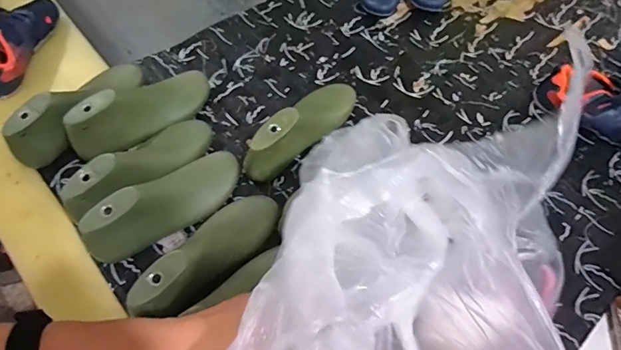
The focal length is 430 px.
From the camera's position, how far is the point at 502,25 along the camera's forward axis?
0.861 meters

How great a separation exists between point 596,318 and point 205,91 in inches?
25.99

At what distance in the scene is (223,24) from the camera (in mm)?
817

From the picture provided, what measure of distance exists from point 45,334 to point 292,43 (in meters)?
0.621

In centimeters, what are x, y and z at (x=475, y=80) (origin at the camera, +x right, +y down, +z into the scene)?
(30.0, -17.1, 78.1)

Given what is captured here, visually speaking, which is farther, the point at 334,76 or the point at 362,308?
the point at 334,76

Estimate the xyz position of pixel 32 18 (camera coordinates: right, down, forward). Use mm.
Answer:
(-462, -259, 716)

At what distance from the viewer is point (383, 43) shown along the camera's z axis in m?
0.817

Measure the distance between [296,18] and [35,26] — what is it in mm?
450

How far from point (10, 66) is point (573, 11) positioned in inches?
41.45

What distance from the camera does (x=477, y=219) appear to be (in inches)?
13.06

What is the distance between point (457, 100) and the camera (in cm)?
75.3

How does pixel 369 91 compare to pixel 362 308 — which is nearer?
pixel 362 308

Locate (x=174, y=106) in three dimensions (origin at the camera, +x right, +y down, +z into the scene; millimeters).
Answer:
(-209, -105, 661)

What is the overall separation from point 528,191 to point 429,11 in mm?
637

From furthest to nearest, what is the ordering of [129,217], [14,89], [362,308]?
[14,89]
[129,217]
[362,308]

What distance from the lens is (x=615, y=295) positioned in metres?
0.597

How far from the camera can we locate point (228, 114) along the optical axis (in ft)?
2.331

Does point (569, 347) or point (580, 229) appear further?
point (580, 229)

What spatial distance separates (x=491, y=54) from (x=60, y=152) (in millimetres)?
760

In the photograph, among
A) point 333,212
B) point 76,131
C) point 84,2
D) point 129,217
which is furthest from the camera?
point 84,2

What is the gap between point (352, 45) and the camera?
80.8 centimetres

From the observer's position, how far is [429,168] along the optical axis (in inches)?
13.95
